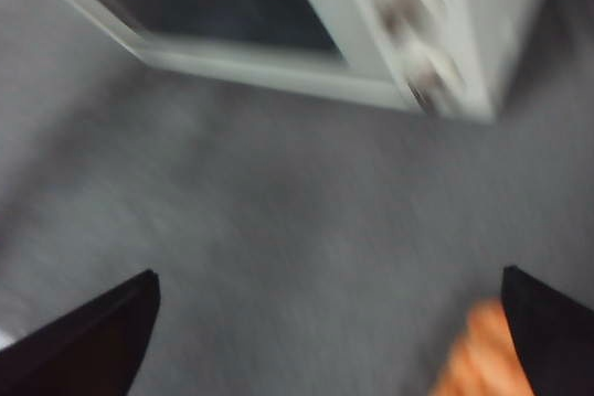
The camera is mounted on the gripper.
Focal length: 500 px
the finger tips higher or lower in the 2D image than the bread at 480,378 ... higher
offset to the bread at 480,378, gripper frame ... 7.7 centimetres right, 12.5 centimetres down, 9.7 centimetres forward
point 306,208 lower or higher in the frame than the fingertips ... higher
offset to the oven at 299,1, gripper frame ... 1.9 centimetres left, 5.6 centimetres up, 20.8 centimetres forward
